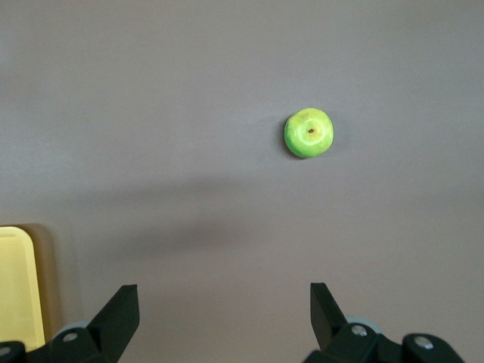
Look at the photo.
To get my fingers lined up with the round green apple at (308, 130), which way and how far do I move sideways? right 4.6 inches
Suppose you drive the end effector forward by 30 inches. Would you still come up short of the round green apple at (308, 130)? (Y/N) N
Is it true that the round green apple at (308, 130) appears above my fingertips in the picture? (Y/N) Y
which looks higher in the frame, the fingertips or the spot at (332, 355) the fingertips
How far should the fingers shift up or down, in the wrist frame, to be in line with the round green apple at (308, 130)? up 4.2 inches
